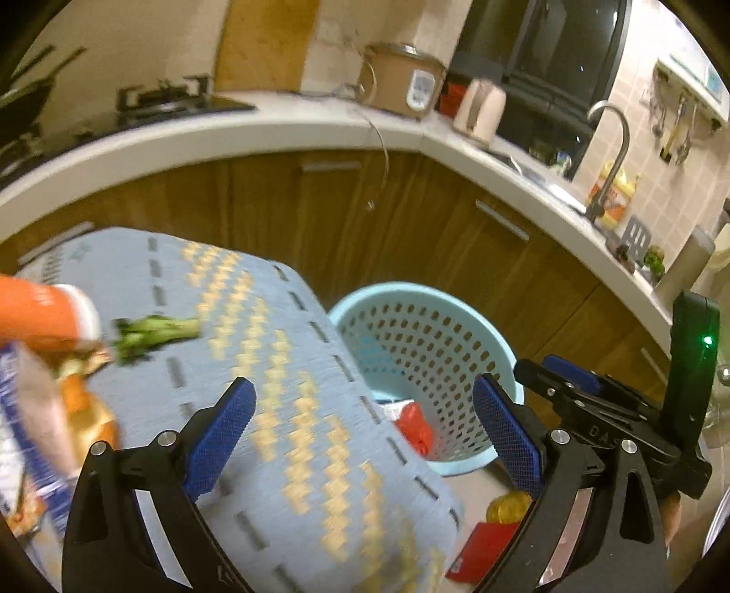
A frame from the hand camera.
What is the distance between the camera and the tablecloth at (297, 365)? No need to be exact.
roughly 21 cm
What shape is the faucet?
It rises and curves over at the top like a hook.
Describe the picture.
A gripper with blue pads is held over a cloth-covered table with food items on it, in a kitchen with wooden cabinets, a pale counter and a light blue basket with holes.
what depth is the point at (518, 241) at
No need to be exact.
roughly 53 cm
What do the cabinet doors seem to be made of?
Brown wood
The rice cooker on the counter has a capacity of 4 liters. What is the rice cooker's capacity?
4 liters
